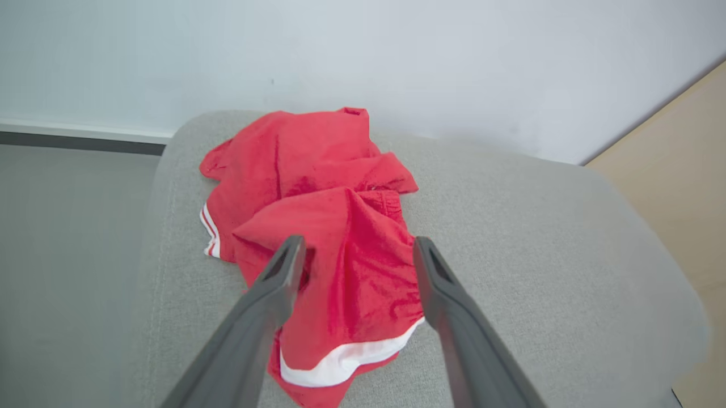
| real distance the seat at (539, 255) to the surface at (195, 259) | 42 centimeters |
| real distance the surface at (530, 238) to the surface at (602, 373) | 18 centimeters |
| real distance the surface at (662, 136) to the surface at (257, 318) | 105 centimeters |
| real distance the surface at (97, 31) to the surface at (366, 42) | 45 centimeters |
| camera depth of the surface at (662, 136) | 68 centimeters |
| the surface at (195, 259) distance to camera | 26 centimeters |
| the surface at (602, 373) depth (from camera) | 31 centimeters |
